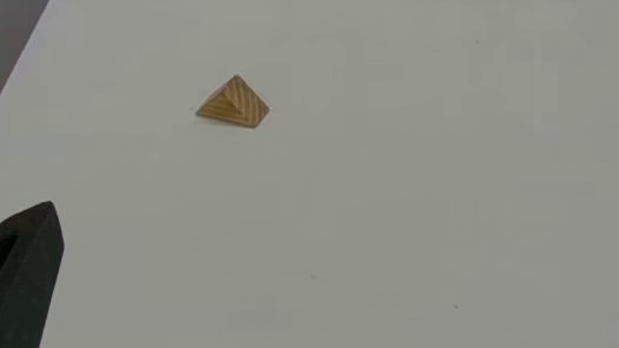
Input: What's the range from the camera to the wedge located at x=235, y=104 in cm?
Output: 54.0
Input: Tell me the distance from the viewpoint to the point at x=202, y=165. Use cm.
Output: 50.5
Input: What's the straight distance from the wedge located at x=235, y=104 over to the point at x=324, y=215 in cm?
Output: 12.1
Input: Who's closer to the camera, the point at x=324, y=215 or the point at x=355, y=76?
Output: point at x=324, y=215
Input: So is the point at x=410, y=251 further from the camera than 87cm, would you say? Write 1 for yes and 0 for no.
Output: 0
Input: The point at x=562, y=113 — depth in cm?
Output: 54.4
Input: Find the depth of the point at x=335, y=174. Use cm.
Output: 49.7
